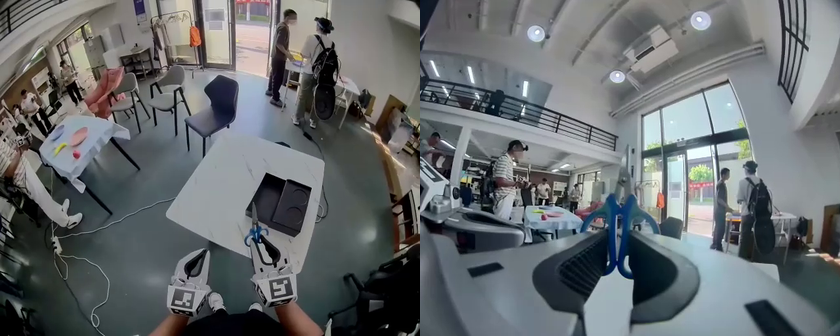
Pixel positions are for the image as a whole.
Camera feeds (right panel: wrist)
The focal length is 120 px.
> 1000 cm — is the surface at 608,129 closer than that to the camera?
Yep.
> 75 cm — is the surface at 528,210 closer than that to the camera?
Nope.
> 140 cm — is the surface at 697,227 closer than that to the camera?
Nope.
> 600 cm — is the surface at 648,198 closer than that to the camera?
Yep.
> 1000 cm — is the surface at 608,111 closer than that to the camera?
Yep.
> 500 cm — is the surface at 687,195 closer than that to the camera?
Yep.
